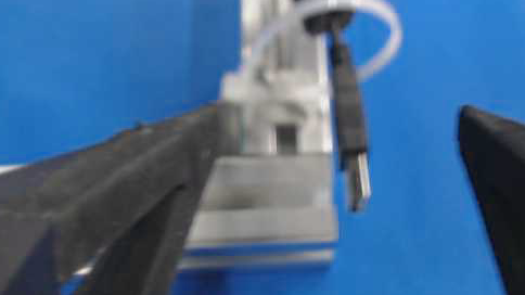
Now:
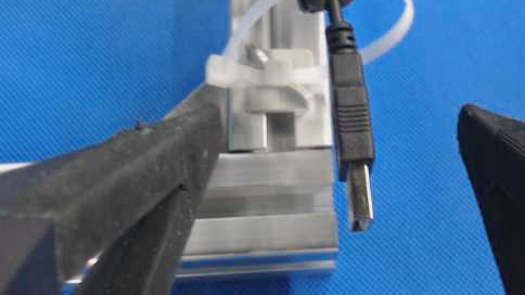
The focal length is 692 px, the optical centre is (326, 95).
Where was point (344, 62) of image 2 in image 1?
[343, 70]
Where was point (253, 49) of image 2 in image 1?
[261, 71]
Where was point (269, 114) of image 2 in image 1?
[276, 126]
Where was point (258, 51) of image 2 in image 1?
[266, 73]
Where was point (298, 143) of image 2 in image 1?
[301, 150]
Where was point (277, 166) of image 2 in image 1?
[280, 167]
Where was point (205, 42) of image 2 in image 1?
[218, 70]
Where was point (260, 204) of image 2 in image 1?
[267, 201]
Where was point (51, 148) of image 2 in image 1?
hidden
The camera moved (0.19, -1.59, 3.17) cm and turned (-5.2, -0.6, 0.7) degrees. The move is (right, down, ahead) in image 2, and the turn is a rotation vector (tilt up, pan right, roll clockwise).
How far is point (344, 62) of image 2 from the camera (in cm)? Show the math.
Same point in image 1: (343, 70)
Lens distortion: small
Without the rotation = (343, 70) rotated by (5.2, 0.6, -0.7) degrees = (350, 6)
Disparity in y = 6 - 62 = -56 px
Pixels from centre = 6 - 95 = -89 px
Depth = (focal length * move down - pixels from centre * move ahead) / disparity = (692 * (-1.59) - (-89) * 3.17) / (-56) = (-1100.28 - (-282.13)) / (-56) = -818.15 / (-56) = 14.6 cm
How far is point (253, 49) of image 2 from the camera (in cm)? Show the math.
Same point in image 1: (261, 71)
Lens distortion: small
Without the rotation = (261, 71) rotated by (5.2, 0.6, -0.7) degrees = (267, 9)
Disparity in y = 9 - 49 = -40 px
Pixels from centre = 9 - 95 = -86 px
Depth = (focal length * move down - pixels from centre * move ahead) / disparity = (692 * (-1.59) - (-86) * 3.17) / (-40) = (-1100.28 - (-272.62)) / (-40) = -827.66 / (-40) = 20.7 cm
